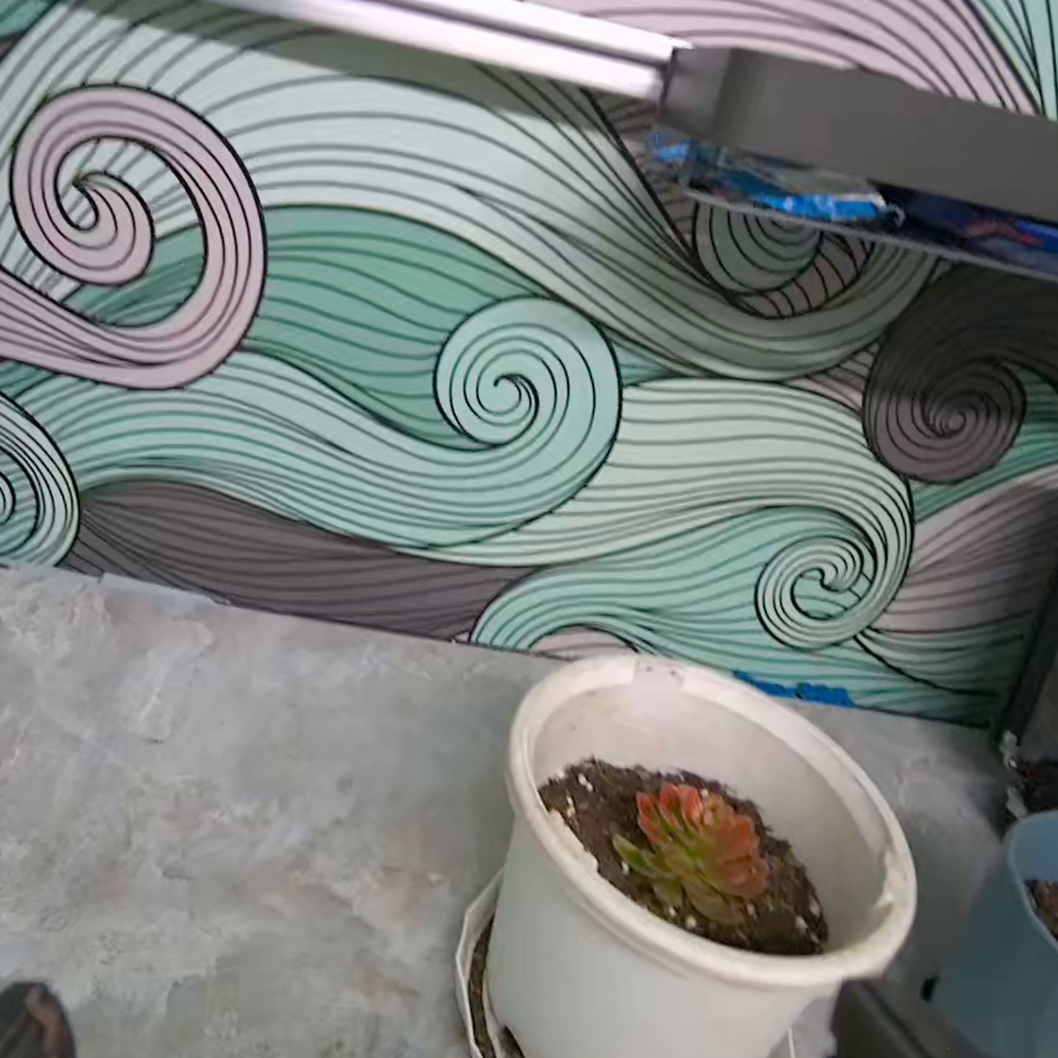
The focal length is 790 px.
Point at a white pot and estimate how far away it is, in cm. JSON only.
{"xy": [643, 1015], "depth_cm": 29.4}
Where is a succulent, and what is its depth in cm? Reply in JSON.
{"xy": [705, 867], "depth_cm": 33.7}
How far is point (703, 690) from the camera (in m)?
0.39
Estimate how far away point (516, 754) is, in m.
0.32
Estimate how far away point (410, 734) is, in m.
0.53
